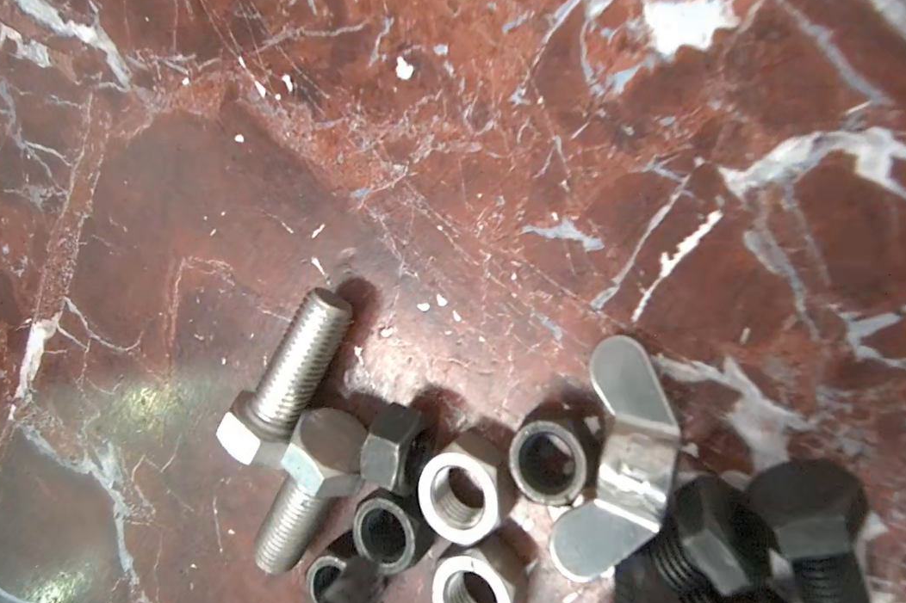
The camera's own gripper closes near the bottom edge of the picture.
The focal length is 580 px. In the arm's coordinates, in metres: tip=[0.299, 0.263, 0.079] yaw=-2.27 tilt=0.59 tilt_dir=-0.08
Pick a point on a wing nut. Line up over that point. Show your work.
Wing nut: pixel (626, 448)
Going straight down, the gripper lands at: (573, 472)
Gap right in the image ≈ 0.014 m
Gap up in the image ≈ 0.009 m
Image right, in the arm's axes = (cos(yaw), sin(yaw)) = (cos(-2.27), sin(-2.27)) = (-0.644, -0.765)
Image up, in the arm's axes = (-sin(yaw), cos(yaw)) = (0.765, -0.644)
Move = gap right × image right + gap up × image up = 0.014 × (-0.644, -0.765) + 0.009 × (0.765, -0.644) = (-0.002, -0.017) m
Target = tip + move = (0.299, 0.263) + (-0.002, -0.017) = (0.297, 0.246) m
Distance to move = √((-0.002)² + (-0.017)²) = 0.017 m
Lined up before moving (within 0.02 m)? 0.017 < 0.02, so yes
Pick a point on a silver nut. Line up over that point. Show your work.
Silver nut: pixel (471, 599)
Going straight down, the gripper lands at: (573, 472)
Gap right in the image ≈ -0.031 m
Gap up in the image ≈ -0.041 m
Image right, in the arm's axes = (cos(yaw), sin(yaw)) = (cos(-2.27), sin(-2.27)) = (-0.644, -0.765)
Image up, in the arm's axes = (-sin(yaw), cos(yaw)) = (0.765, -0.644)
Move = gap right × image right + gap up × image up = -0.031 × (-0.644, -0.765) + (-0.041) × (0.765, -0.644) = (-0.011, 0.050) m
Target = tip + move = (0.299, 0.263) + (-0.011, 0.050) = (0.288, 0.313) m
Distance to move = √((-0.011)² + 0.050²) = 0.051 m
Lined up before moving (within 0.02 m)? 0.051 ≥ 0.02, so no
